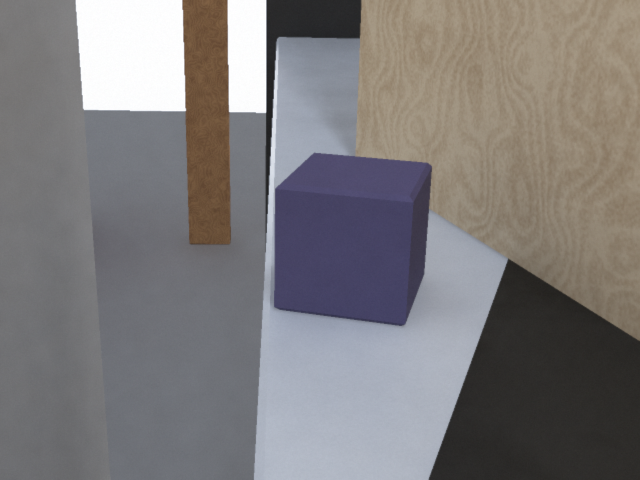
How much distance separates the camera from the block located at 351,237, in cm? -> roughly 21.8 centimetres
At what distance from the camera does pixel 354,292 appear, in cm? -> roughly 22.3 centimetres
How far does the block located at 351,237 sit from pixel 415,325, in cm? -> roughly 3.0 centimetres
